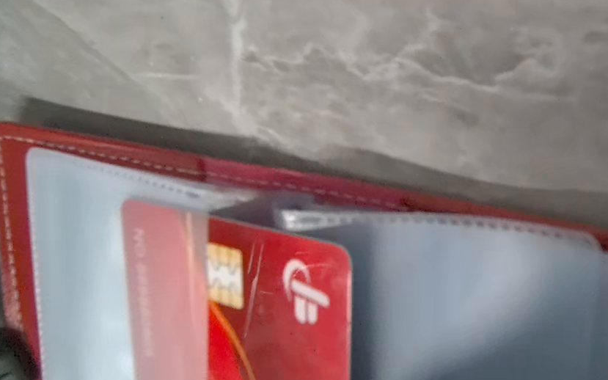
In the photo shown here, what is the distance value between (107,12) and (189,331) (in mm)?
67

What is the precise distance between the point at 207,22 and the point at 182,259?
4.5cm

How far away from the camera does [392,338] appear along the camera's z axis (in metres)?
0.085

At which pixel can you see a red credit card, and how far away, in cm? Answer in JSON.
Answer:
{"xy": [279, 367], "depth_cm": 9.1}

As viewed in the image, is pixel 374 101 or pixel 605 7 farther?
pixel 374 101

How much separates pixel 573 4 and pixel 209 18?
0.069 m

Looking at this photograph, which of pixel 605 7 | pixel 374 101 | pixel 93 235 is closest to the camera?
pixel 605 7

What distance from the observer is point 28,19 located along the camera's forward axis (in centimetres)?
12.9

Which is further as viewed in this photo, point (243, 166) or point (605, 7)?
point (243, 166)

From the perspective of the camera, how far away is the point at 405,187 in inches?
3.58

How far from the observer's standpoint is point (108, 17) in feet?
0.384

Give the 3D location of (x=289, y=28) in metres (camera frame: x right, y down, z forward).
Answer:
(-0.002, -0.029, 0.097)

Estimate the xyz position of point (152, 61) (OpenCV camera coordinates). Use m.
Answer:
(-0.031, -0.026, 0.114)

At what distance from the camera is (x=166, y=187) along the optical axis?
0.340 feet

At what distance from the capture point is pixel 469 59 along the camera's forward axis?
0.081m

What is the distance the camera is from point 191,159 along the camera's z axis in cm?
11.1

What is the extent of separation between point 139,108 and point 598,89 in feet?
0.308

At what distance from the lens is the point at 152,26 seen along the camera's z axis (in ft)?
0.368
